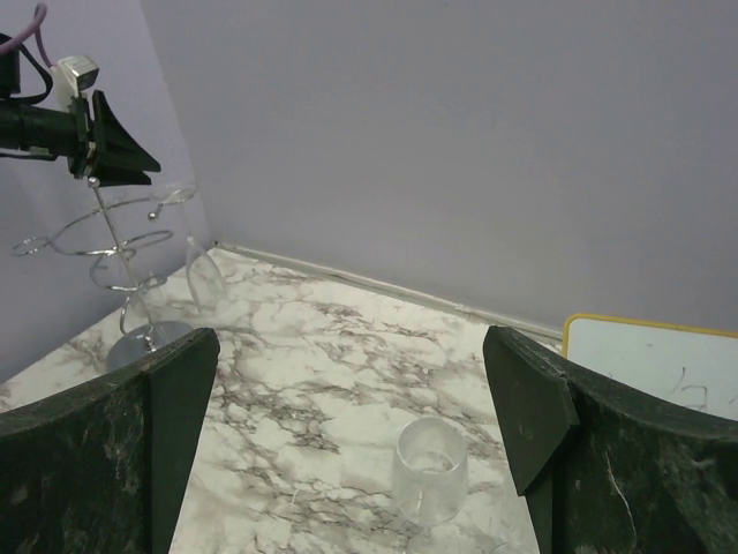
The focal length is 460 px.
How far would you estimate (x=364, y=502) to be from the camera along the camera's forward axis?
0.522 metres

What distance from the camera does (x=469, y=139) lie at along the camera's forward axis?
663 mm

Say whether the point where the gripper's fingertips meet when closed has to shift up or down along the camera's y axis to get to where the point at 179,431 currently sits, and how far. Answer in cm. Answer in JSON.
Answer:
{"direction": "down", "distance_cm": 2.1}

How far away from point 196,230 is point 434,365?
658 mm

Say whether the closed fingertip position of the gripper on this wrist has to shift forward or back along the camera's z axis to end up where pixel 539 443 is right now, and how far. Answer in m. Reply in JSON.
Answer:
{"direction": "back", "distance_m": 0.045}

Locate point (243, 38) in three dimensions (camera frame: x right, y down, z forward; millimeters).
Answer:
(-214, -404, 757)

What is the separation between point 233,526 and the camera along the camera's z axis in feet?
1.659

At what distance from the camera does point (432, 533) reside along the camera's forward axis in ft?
1.601

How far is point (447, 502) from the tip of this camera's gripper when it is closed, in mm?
290

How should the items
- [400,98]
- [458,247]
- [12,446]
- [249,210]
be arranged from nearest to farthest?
[12,446] < [400,98] < [458,247] < [249,210]

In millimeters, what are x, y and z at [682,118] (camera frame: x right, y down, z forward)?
(365, -189, 527)

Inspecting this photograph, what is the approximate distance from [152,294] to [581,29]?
838mm

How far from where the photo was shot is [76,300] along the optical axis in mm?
829

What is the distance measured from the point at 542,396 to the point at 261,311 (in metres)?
0.770

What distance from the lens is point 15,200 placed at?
70.8cm

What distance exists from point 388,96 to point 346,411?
469 mm

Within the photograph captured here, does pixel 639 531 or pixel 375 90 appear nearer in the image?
pixel 639 531

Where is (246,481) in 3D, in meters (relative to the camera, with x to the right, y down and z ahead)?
(-0.153, 0.247, 0.552)

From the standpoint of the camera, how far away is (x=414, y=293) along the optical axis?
2.800 ft

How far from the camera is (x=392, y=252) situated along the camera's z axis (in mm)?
846

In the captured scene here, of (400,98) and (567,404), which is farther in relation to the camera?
(400,98)

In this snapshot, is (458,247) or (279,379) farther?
(458,247)

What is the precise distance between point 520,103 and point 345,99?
276mm

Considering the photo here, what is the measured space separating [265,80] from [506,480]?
0.718 meters

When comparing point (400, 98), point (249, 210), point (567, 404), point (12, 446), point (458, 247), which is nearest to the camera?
point (12, 446)

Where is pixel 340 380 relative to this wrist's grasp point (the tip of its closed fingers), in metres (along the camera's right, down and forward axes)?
(-0.039, 0.133, 0.531)

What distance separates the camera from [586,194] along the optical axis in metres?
0.624
